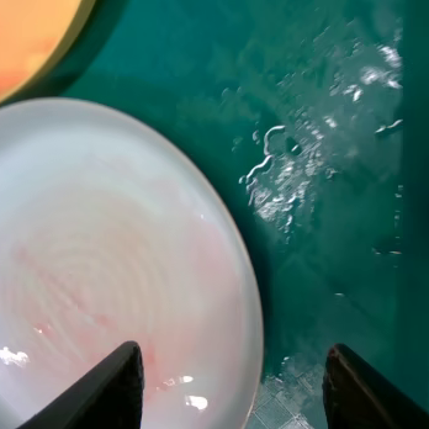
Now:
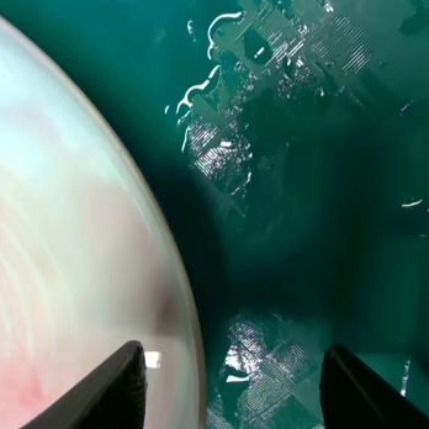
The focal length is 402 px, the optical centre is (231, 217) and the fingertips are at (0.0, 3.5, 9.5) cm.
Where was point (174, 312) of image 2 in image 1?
[243, 302]
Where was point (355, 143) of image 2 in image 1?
[352, 200]
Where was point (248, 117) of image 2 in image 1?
[289, 185]
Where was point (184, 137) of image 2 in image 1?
[250, 196]
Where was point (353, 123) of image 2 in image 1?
[350, 188]
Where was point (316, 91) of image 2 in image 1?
[328, 170]
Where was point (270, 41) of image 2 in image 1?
[301, 142]
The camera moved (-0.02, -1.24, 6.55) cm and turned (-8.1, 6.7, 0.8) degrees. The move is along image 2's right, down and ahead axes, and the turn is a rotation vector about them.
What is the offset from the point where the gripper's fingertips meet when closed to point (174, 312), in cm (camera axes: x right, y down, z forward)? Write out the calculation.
In image 1: (243, 302)
Lens distortion: small
With the camera's turn undone = (243, 302) rotated by (8.1, -6.7, -0.8) degrees = (197, 244)
Shift in y = 244 − 312 = -68 px
Pixels from centre = 244 − 217 = 27 px
Depth = (focal length × move down − pixels from centre × move ahead) ÷ shift = (402 × (-1.24) − 27 × 6.55) ÷ (-68) = (-498.48 − 176.85) ÷ (-68) = -675.33 ÷ (-68) = 9.9 cm
Right of the camera = (x − centre x) × depth ÷ focal length = (174 − 231) × 9.9 ÷ 402 = -1.4 cm
Down from the camera = (y − centre y) × depth ÷ focal length = (312 − 217) × 9.9 ÷ 402 = 2.3 cm
From the fingertips = (right, down, depth) − fingertips = (-1.4, 2.3, 9.9) − (0.0, 3.5, 9.5) = (-1.4, -1.2, 0.4) cm
Would the fingertips close on that exact spot? maybe
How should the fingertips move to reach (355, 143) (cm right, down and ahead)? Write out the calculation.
In image 1: (352, 200)
Lens distortion: small
With the camera's turn undone = (352, 200) rotated by (8.1, -6.7, -0.8) degrees = (303, 142)
Shift in x = 303 − 355 = -52 px
Pixels from centre = 303 − 231 = 72 px
Depth = (focal length × move right − pixels from centre × move ahead) ÷ shift = (402 × (-0.02) − 72 × 6.55) ÷ (-52) = (-8.04 − 471.6) ÷ (-52) = -479.64 ÷ (-52) = 9.2 cm
Right of the camera = (x − centre x) × depth ÷ focal length = (355 − 231) × 9.2 ÷ 402 = 2.8 cm
Down from the camera = (y − centre y) × depth ÷ focal length = (143 − 217) × 9.2 ÷ 402 = -1.7 cm
From the fingertips = (right, down, depth) − fingertips = (2.8, -1.7, 9.2) − (0.0, 3.5, 9.5) = (2.8, -5.2, -0.3) cm
Would the fingertips close on that exact spot? no
